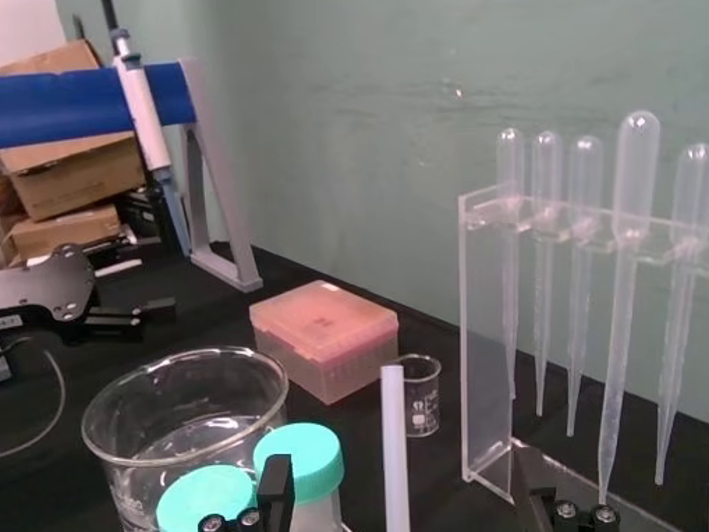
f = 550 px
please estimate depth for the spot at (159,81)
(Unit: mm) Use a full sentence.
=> Along the camera's viewing axis, the spot at (159,81) is 622 millimeters out.
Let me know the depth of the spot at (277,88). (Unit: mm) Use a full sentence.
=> The spot at (277,88) lies at roughly 1168 millimeters from the camera.
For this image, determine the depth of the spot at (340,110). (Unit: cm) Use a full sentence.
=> Looking through the camera, the spot at (340,110) is about 102.4 centimeters away.
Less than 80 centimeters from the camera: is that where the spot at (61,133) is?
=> yes
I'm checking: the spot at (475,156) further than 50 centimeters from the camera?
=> yes
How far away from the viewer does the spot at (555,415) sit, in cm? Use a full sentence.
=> In this image, the depth of the spot at (555,415) is roughly 40.0 centimeters.
